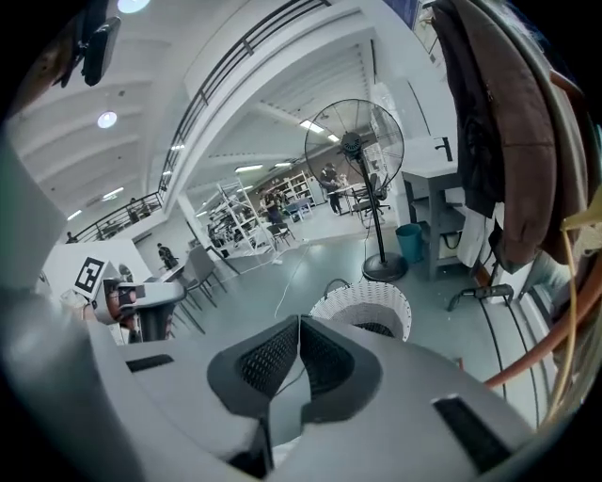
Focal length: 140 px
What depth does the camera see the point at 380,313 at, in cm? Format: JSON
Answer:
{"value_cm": 64.1}
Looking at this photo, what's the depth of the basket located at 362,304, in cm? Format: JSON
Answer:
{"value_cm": 67.6}
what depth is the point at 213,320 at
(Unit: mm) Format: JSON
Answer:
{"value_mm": 1456}
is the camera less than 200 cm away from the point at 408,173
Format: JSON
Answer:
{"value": true}
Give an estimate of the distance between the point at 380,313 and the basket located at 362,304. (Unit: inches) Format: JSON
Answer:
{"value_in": 4.3}
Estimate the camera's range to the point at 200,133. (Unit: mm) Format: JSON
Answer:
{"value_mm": 1827}
